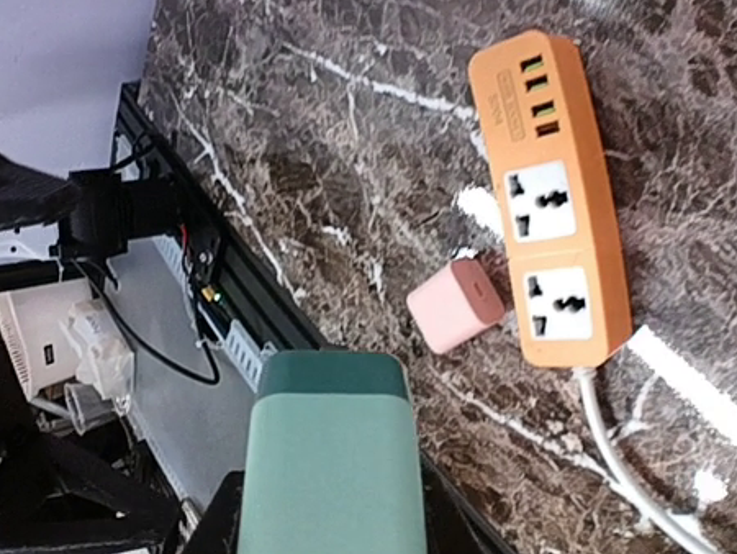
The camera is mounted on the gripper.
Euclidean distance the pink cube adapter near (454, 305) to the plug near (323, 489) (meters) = 0.239
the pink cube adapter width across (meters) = 0.050
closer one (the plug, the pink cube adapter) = plug
